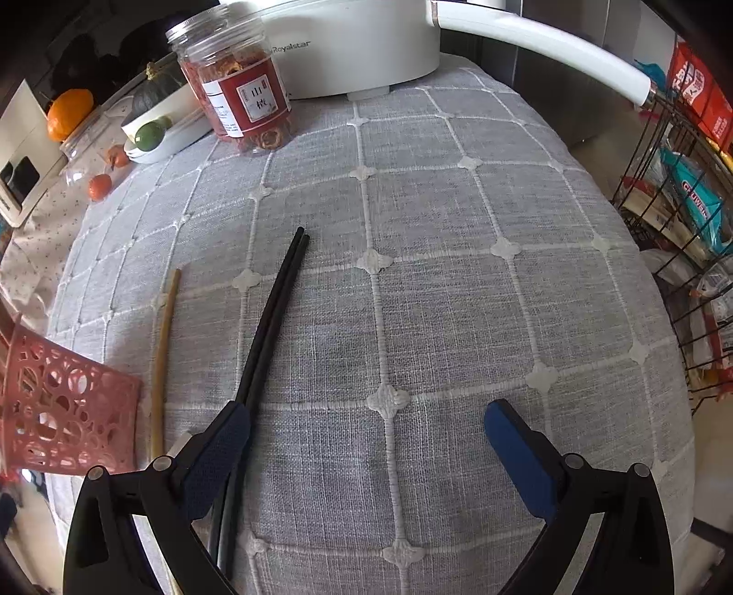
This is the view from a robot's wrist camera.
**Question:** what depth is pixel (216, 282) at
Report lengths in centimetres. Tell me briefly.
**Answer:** Looking through the camera, pixel (216, 282) is about 14.9 cm away.

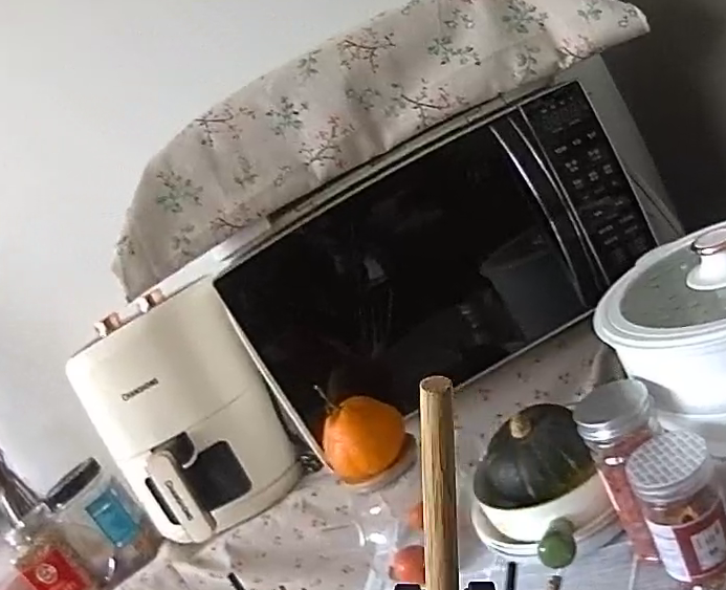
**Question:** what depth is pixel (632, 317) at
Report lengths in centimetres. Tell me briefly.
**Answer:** Looking through the camera, pixel (632, 317) is about 46.1 cm away.

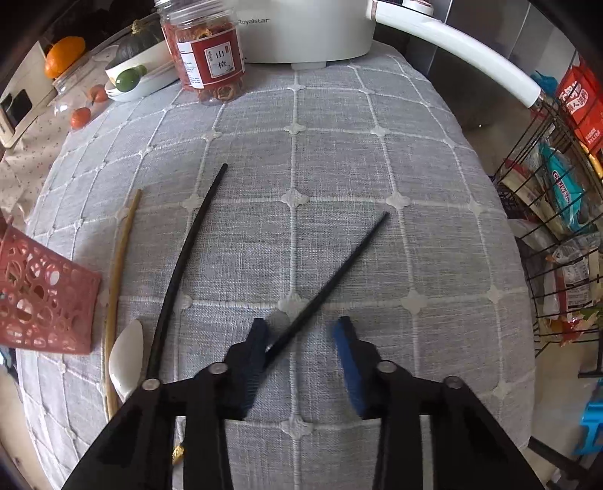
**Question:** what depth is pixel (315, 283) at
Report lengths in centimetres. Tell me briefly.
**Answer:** Looking through the camera, pixel (315, 283) is about 13.0 cm away.

